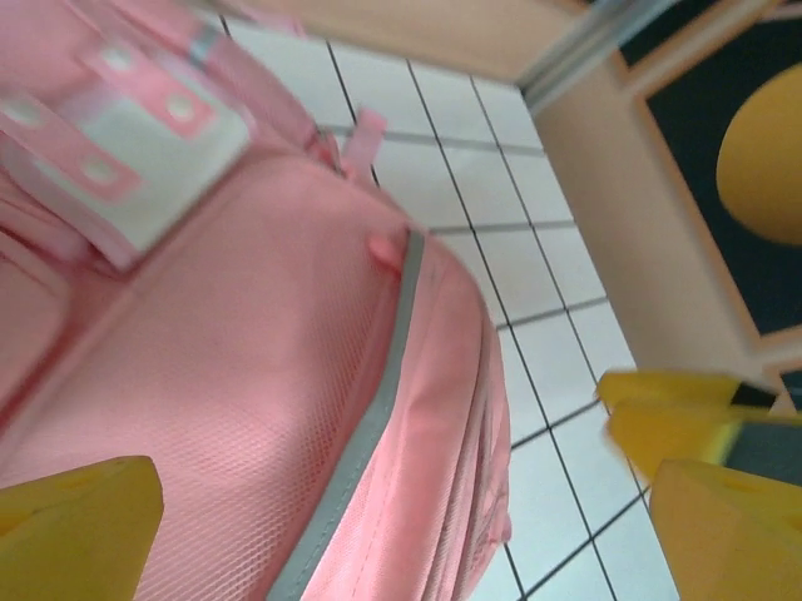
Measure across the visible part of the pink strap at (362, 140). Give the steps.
Actual size: about 2.8 cm
Edges: (351, 136), (379, 147)
Apparent size = sqrt((379 - 351)^2 + (147 - 136)^2) = 30 px
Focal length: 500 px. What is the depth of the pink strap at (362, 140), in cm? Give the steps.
Depth = focal length * actual size / apparent size = 500 * 2.8 / 30 = 46.7 cm
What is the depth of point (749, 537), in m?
0.070
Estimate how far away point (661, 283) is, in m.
0.608
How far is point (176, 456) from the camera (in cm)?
16.6
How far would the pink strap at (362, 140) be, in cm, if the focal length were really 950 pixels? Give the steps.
Depth = focal length * actual size / apparent size = 950 * 2.8 / 30 = 88.7 cm
